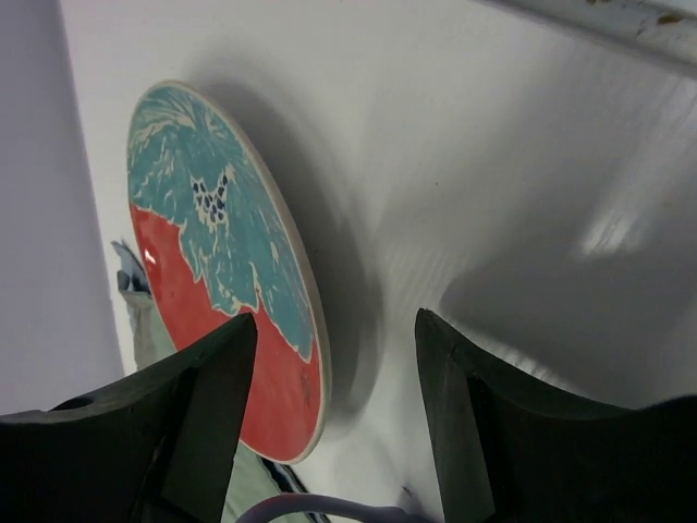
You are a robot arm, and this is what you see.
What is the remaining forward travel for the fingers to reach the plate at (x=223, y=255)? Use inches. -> 3 in
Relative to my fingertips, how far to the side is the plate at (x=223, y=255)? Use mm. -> left 68 mm
